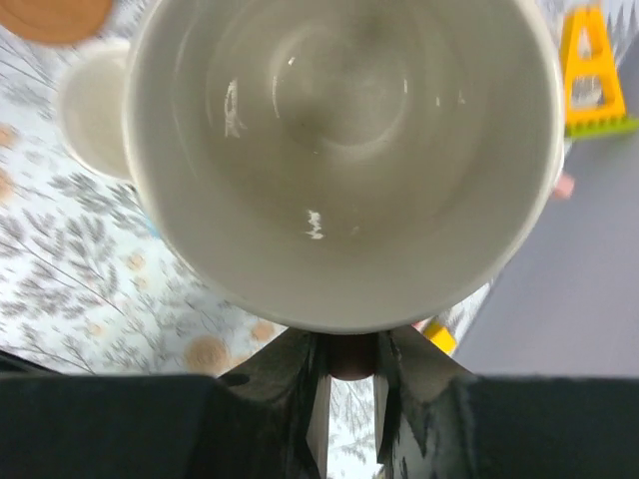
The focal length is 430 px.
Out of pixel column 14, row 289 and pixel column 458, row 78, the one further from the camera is pixel column 14, row 289.
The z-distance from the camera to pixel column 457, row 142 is 11 cm.
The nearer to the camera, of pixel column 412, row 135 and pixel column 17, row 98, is pixel column 412, row 135.
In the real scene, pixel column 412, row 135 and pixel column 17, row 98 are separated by 35 cm, point to point.
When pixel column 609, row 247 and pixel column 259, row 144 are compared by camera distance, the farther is pixel column 609, row 247.
